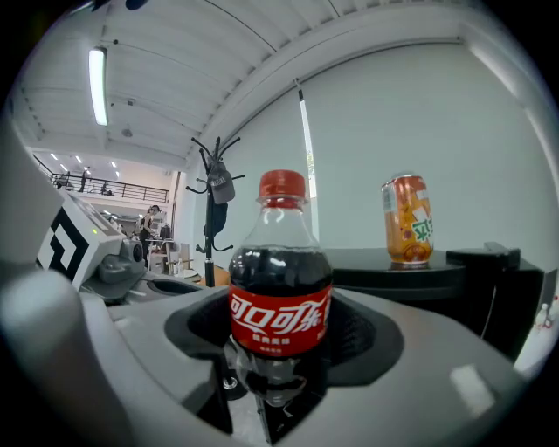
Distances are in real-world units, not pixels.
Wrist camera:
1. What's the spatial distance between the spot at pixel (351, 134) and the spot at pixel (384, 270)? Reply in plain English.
The real-world distance between the spot at pixel (351, 134) and the spot at pixel (384, 270) is approximately 33.5 inches.
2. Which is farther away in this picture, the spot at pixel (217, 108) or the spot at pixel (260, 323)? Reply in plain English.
Of the spot at pixel (217, 108) and the spot at pixel (260, 323), the one farther from the camera is the spot at pixel (217, 108).
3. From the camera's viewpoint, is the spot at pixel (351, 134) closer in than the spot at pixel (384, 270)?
no
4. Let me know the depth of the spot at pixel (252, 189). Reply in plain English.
Looking through the camera, the spot at pixel (252, 189) is about 46.2 inches away.
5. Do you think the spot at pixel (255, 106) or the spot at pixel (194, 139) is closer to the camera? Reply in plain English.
The nearer to the camera, of the spot at pixel (255, 106) and the spot at pixel (194, 139), is the spot at pixel (194, 139).
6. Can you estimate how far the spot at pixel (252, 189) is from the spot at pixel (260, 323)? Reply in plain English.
The distance separating the spot at pixel (260, 323) and the spot at pixel (252, 189) is roughly 46.9 inches.
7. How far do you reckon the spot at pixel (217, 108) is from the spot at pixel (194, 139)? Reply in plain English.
The vector from the spot at pixel (217, 108) to the spot at pixel (194, 139) has a length of 59.3 inches.
